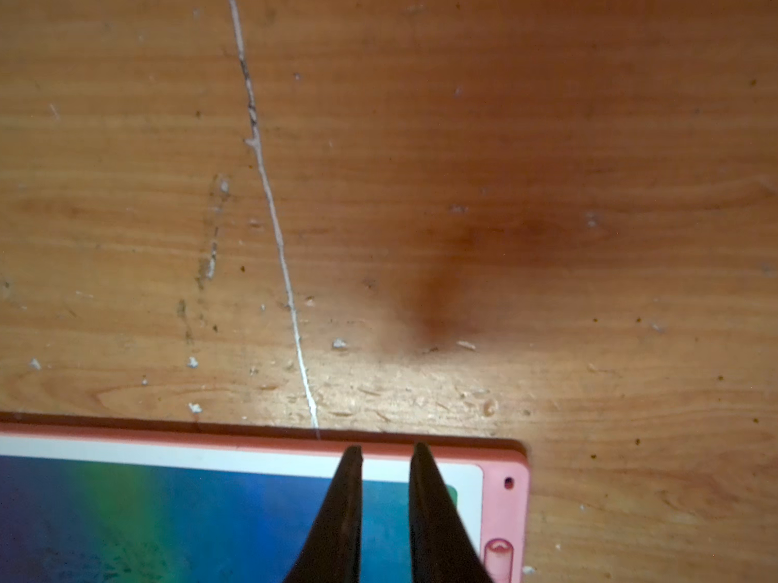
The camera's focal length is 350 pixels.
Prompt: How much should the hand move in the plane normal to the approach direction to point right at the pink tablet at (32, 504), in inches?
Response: left 6.1; down 2.5

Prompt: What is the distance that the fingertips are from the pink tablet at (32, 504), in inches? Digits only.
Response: 6.7

